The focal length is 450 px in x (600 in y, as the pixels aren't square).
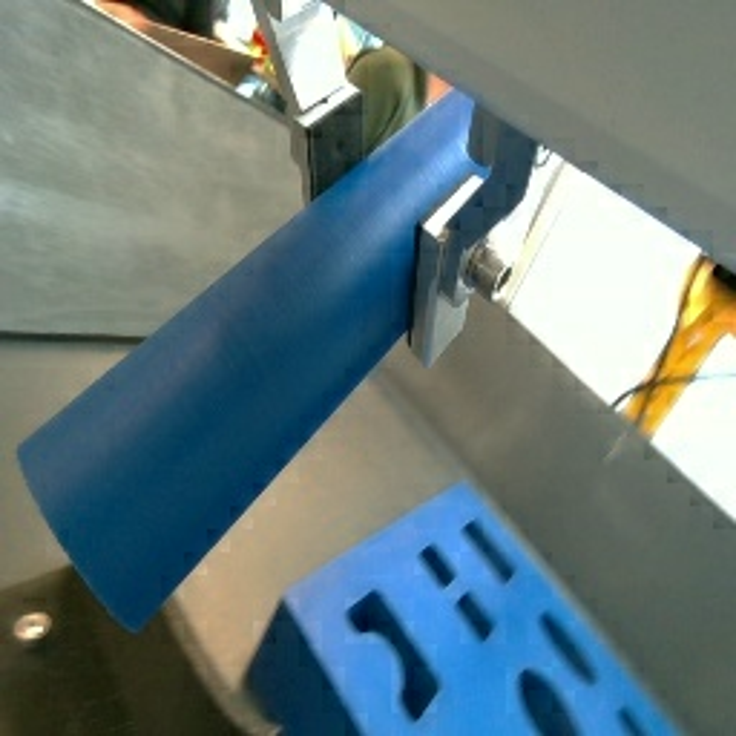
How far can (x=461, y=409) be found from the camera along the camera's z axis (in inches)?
21.76

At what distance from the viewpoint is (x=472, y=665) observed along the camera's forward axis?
0.253m

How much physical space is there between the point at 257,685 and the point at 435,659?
0.310ft

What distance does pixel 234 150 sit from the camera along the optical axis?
1.542ft

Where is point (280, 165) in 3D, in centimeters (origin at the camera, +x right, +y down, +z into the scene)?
(-9.3, -17.9, 52.6)

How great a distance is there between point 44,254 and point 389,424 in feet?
1.131

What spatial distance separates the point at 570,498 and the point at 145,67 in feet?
1.738

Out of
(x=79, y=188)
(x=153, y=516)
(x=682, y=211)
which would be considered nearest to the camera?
(x=682, y=211)

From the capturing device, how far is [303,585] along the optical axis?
0.227 metres

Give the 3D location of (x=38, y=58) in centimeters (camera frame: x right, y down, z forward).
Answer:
(-23.7, -17.1, 32.8)

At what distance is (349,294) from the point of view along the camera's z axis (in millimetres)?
111

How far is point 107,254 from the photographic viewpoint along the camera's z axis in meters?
0.352

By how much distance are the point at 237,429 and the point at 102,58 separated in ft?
1.259

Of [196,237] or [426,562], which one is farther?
[196,237]

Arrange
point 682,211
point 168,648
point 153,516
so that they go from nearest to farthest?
point 682,211, point 153,516, point 168,648

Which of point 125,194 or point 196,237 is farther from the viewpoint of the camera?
point 196,237

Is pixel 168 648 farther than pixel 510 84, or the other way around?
pixel 168 648

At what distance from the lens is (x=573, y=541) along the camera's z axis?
18.87 inches

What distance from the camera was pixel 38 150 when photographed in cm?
32.1

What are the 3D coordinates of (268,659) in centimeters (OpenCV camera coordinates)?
(-4.6, 11.0, 22.4)

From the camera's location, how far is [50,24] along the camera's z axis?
338 millimetres

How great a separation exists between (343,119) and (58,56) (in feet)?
1.091

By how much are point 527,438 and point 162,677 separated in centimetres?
43.5
